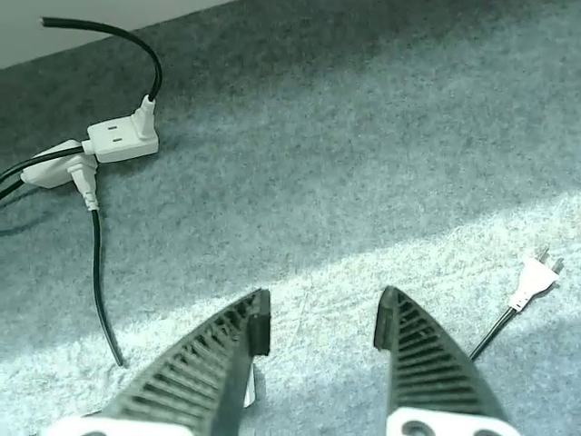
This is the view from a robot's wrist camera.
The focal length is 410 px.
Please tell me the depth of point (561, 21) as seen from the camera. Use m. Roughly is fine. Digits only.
0.36

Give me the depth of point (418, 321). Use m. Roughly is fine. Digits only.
0.11

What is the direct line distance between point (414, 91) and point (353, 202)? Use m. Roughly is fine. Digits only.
0.11

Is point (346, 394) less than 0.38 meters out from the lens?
Yes.

